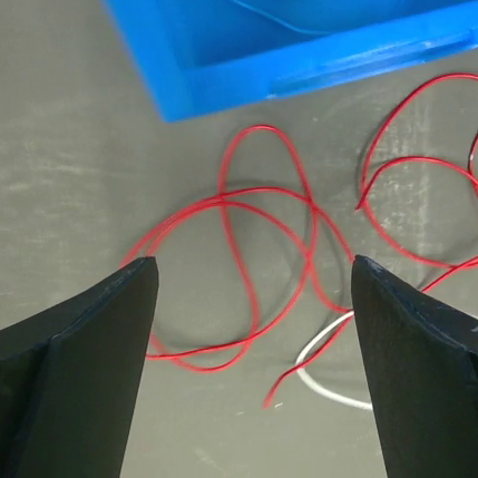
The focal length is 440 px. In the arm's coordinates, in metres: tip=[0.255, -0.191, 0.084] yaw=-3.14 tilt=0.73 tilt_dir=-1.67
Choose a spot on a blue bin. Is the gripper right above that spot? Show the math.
Blue bin: pixel (226, 26)
Spot straight below the gripper: (240, 229)
Gap right in the image ≈ -0.007 m
Gap up in the image ≈ 0.095 m
Image right, in the arm's axes = (cos(yaw), sin(yaw)) = (cos(-3.14), sin(-3.14)) = (-1.000, -0.002)
Image up, in the arm's axes = (-sin(yaw), cos(yaw)) = (0.002, -1.000)
Move = gap right × image right + gap up × image up = -0.007 × (-1.000, -0.002) + 0.095 × (0.002, -1.000) = (0.007, -0.095) m
Goal = tip + move = (0.255, -0.191) + (0.007, -0.095) = (0.262, -0.286) m
Length of the move = √(0.007² + (-0.095)²) = 0.095 m
Lined up (within 0.02 m)? 0.095 ≥ 0.02, so no
